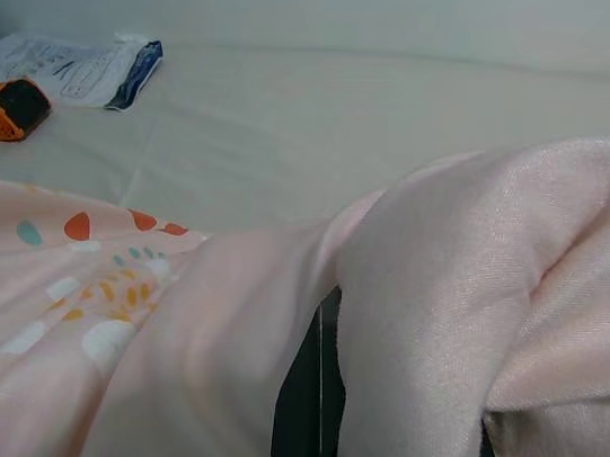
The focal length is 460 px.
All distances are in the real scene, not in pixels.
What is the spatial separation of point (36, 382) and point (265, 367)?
6.1 cm

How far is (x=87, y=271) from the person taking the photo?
173 millimetres

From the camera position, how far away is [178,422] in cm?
10.5

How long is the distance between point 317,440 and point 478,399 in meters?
0.023

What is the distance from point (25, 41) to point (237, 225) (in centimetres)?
64.1

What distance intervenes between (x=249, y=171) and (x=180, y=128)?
6.13 inches

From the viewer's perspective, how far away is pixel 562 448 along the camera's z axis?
73mm

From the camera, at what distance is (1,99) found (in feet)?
2.250

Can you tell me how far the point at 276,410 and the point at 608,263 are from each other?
0.059 meters

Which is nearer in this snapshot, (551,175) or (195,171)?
(551,175)

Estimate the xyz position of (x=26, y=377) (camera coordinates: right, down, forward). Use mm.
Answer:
(-71, 38, 119)

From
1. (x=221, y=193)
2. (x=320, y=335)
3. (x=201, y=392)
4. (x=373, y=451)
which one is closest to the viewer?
(x=373, y=451)

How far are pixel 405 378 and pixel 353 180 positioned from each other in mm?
543

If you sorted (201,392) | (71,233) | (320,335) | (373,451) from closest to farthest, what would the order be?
(373,451), (320,335), (201,392), (71,233)

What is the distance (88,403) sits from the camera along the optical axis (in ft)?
0.393

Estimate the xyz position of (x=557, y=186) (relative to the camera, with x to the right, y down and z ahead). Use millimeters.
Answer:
(42, -7, 74)

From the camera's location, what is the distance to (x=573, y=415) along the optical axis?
0.071 metres

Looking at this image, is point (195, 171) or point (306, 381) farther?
point (195, 171)

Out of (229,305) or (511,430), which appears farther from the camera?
(229,305)

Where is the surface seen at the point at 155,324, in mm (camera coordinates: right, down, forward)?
(-43, 28, 132)

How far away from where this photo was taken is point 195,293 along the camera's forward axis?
141mm

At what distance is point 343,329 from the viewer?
75mm

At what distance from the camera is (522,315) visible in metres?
0.069
